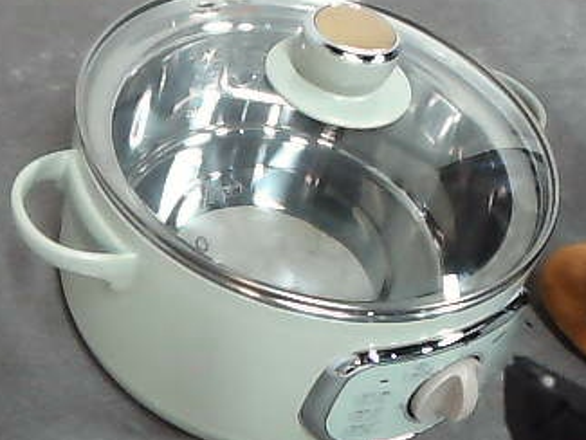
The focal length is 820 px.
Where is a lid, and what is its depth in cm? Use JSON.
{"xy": [303, 145], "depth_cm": 50.9}
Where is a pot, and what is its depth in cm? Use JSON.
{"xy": [312, 199], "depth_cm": 53.3}
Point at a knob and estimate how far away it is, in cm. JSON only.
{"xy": [448, 394], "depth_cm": 36.1}
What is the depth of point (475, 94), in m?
0.463
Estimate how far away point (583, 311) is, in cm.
49.7
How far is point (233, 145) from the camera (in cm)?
51.3
